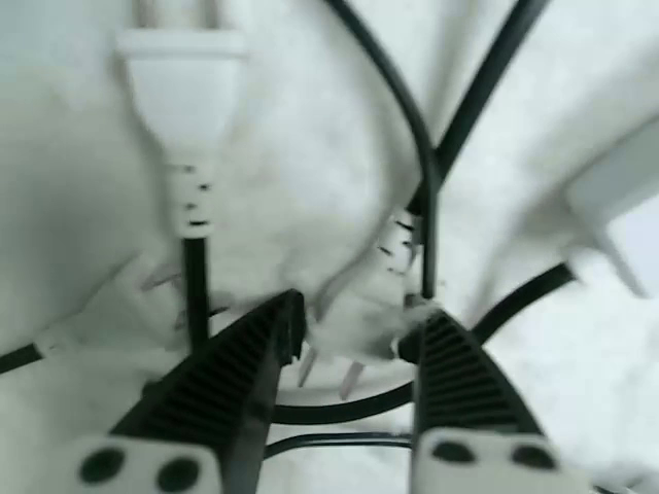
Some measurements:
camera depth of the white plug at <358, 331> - 11.4 cm
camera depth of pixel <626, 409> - 13.6 cm
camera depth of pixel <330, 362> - 12.7 cm
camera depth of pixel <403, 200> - 10.2 cm
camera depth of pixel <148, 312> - 10.4 cm
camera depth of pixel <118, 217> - 10.4 cm
